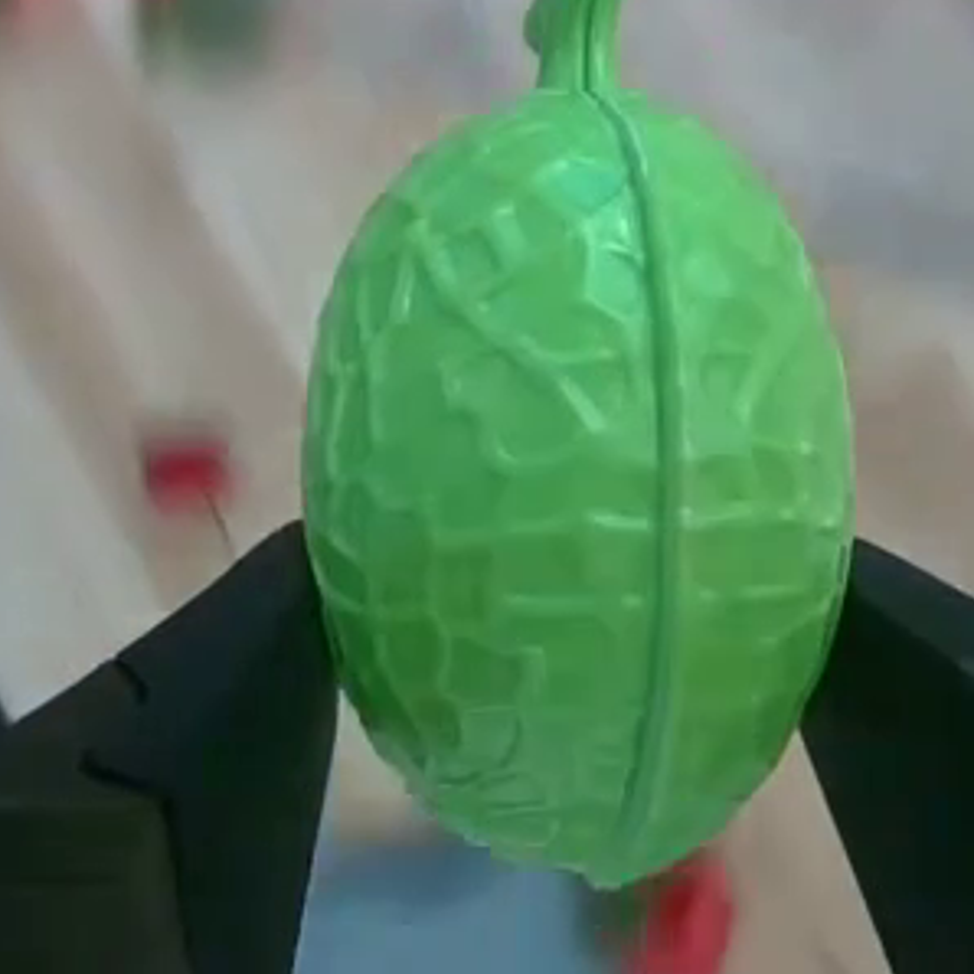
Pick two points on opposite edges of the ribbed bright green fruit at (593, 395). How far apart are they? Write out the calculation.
Real size ≈ 4.4 cm
Edge pixels: (312, 395), (844, 395)
Apparent size = 844 - 312 = 532 px
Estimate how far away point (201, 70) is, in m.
0.277
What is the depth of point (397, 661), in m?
0.082
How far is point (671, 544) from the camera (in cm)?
7.6
